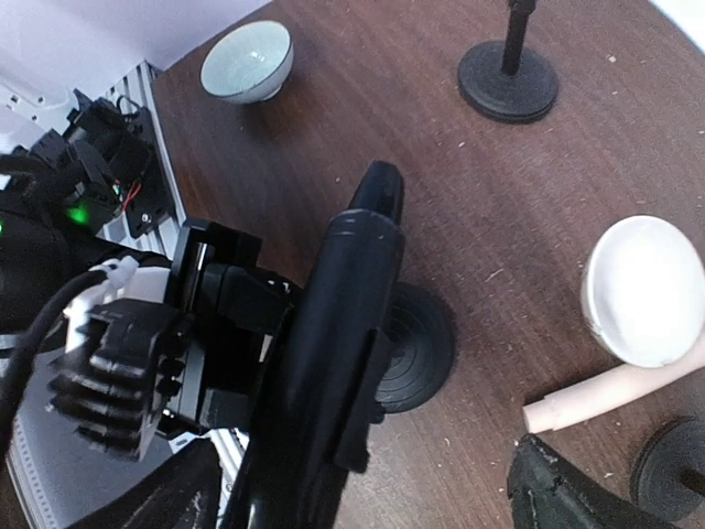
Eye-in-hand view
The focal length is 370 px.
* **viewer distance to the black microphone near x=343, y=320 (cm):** 11.7
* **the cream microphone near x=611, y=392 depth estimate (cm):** 24.0
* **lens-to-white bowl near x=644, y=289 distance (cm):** 25.9
